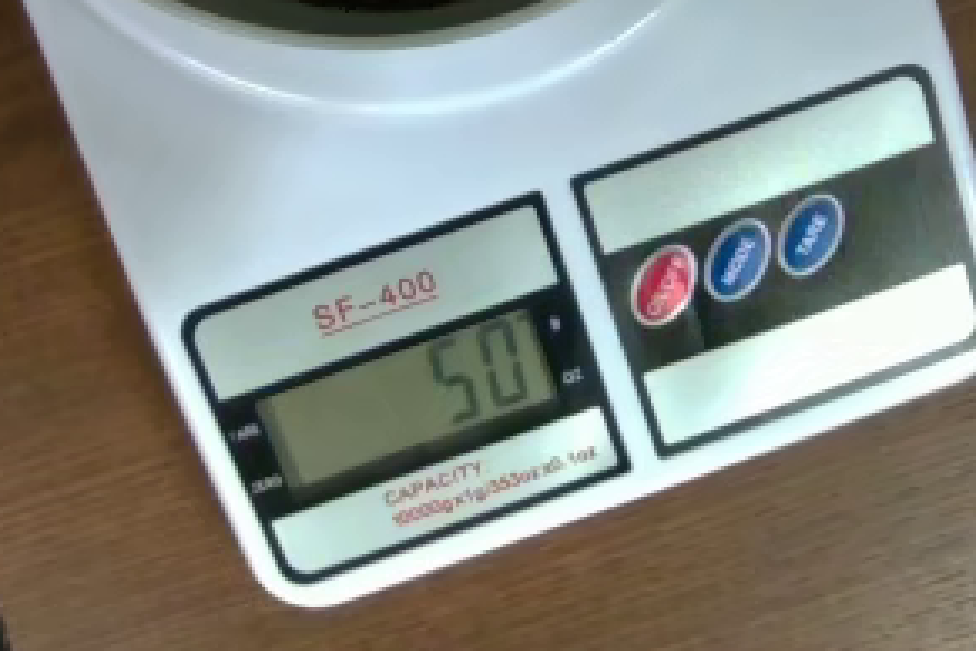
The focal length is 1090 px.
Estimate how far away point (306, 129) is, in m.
0.189
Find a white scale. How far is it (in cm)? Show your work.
Location: (528, 283)
Edges: (121, 259), (937, 15)
Apparent size = √((937 − 121)² + (259 − 15)²) = 852 px
True size ≈ 15.2 cm
Distance = focal length × true size ÷ apparent size = 1090 × 15.2 ÷ 852 = 19.4 cm
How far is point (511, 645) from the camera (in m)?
0.225
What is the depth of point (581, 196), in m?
0.197
